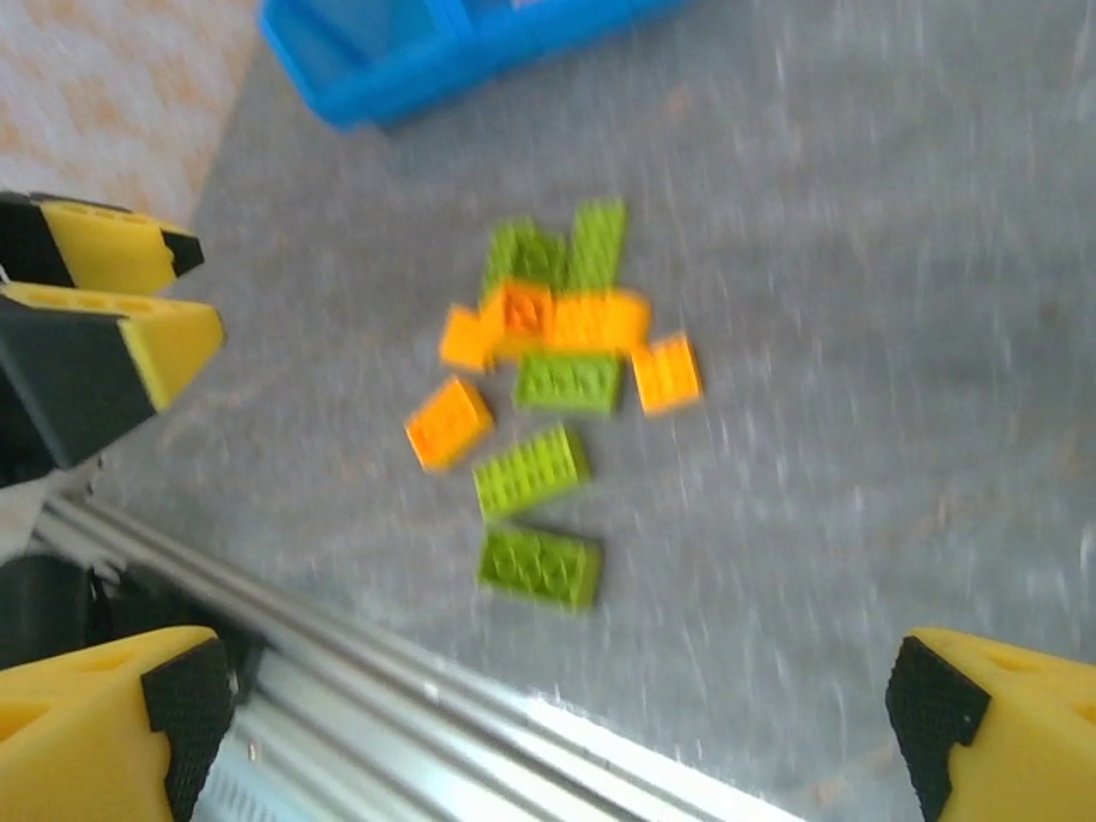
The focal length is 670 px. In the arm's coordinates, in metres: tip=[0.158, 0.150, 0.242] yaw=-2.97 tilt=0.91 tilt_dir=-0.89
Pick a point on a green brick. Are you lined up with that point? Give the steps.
Green brick: at (542, 565)
Going straight down, the gripper lands at: (850, 631)
Gap right in the picture ≈ -0.143 m
Gap up in the picture ≈ 0.032 m
Picture right, in the arm's axes = (cos(yaw), sin(yaw)) = (cos(-2.97), sin(-2.97)) = (-0.985, -0.171)
Picture up, in the arm's axes = (-sin(yaw), cos(yaw)) = (0.171, -0.985)
Move = gap right * picture right + gap up * picture up = -0.143 * (-0.985, -0.171) + 0.032 * (0.171, -0.985) = (0.146, -0.007) m
Target = tip + move = (0.158, 0.150) + (0.146, -0.007) = (0.304, 0.143) m
Length of the move = sqrt(0.146^2 + (-0.007)^2) = 0.146 m
Lined up (within 0.02 m)? 0.146 >= 0.02, so no
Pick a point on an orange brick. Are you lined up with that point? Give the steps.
Orange brick: at (668, 377)
Going straight down, the gripper lands at: (850, 631)
Gap right in the picture ≈ -0.072 m
Gap up in the picture ≈ 0.125 m
Picture right, in the arm's axes = (cos(yaw), sin(yaw)) = (cos(-2.97), sin(-2.97)) = (-0.985, -0.171)
Picture up, in the arm's axes = (-sin(yaw), cos(yaw)) = (0.171, -0.985)
Move = gap right * picture right + gap up * picture up = -0.072 * (-0.985, -0.171) + 0.125 * (0.171, -0.985) = (0.092, -0.111) m
Target = tip + move = (0.158, 0.150) + (0.092, -0.111) = (0.250, 0.039) m
Length of the move = sqrt(0.092^2 + (-0.111)^2) = 0.144 m
Lined up (within 0.02 m)? 0.144 >= 0.02, so no
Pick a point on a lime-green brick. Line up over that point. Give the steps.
Lime-green brick: at (553, 381)
Going straight down, the gripper lands at: (850, 631)
Gap right in the picture ≈ -0.141 m
Gap up in the picture ≈ 0.136 m
Picture right, in the arm's axes = (cos(yaw), sin(yaw)) = (cos(-2.97), sin(-2.97)) = (-0.985, -0.171)
Picture up, in the arm's axes = (-sin(yaw), cos(yaw)) = (0.171, -0.985)
Move = gap right * picture right + gap up * picture up = -0.141 * (-0.985, -0.171) + 0.136 * (0.171, -0.985) = (0.162, -0.110) m
Target = tip + move = (0.158, 0.150) + (0.162, -0.110) = (0.320, 0.040) m
Length of the move = sqrt(0.162^2 + (-0.110)^2) = 0.196 m
Lined up before moving (within 0.02 m)? 0.196 >= 0.02, so no
